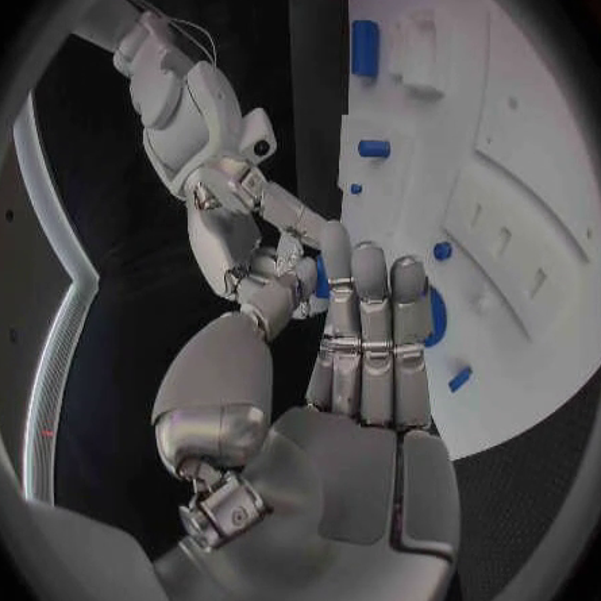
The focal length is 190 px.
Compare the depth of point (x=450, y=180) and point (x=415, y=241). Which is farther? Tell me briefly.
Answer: I think point (x=415, y=241).
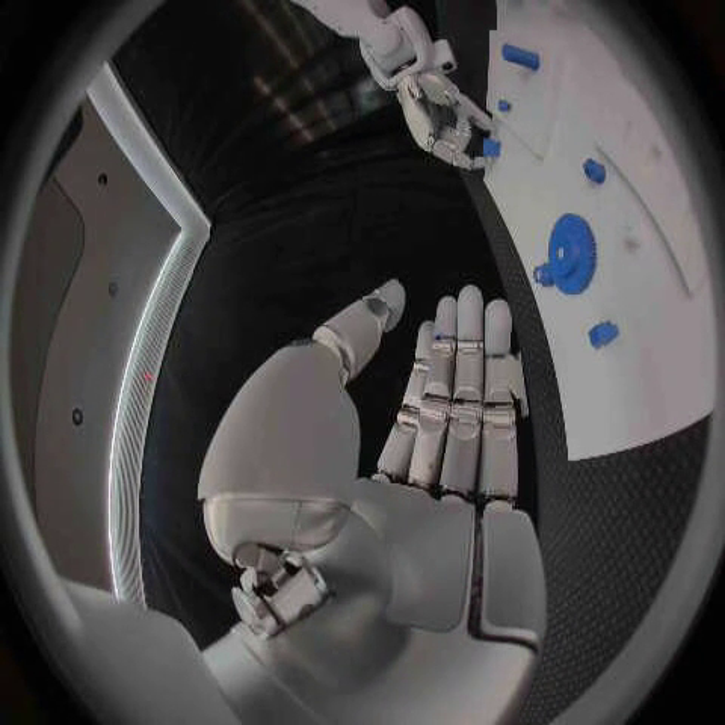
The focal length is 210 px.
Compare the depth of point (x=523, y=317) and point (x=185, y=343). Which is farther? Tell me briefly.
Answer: I think point (x=185, y=343).
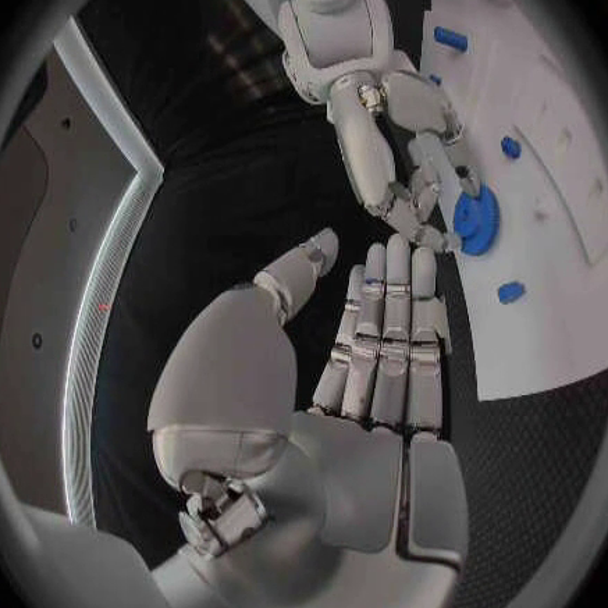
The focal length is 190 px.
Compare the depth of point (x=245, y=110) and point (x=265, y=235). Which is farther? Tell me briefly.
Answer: I think point (x=245, y=110).
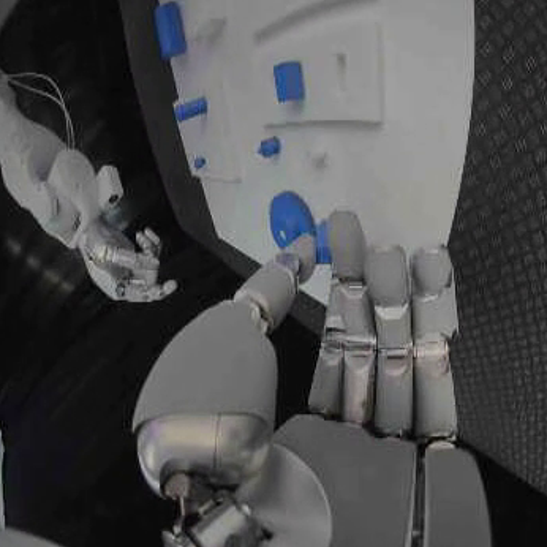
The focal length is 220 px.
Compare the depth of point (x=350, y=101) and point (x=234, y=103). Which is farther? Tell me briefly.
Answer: I think point (x=234, y=103).
